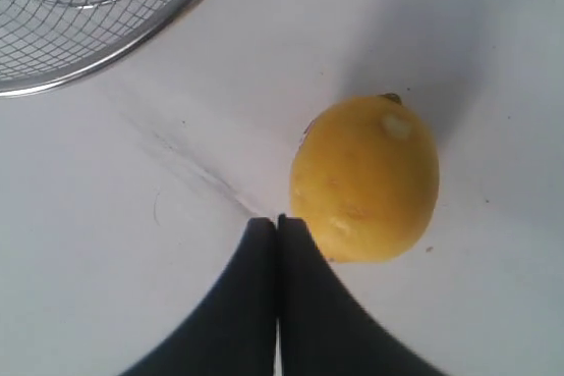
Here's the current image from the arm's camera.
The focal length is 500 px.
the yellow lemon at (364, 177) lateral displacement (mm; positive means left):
-31
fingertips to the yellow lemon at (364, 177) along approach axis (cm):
5.5
